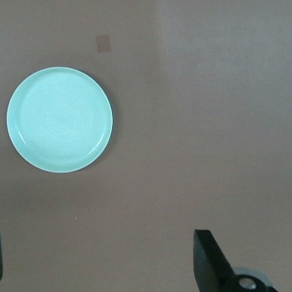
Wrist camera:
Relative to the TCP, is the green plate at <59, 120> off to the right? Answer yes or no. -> No.
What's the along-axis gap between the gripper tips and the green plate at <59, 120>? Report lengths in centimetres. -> Approximately 42.0 cm.
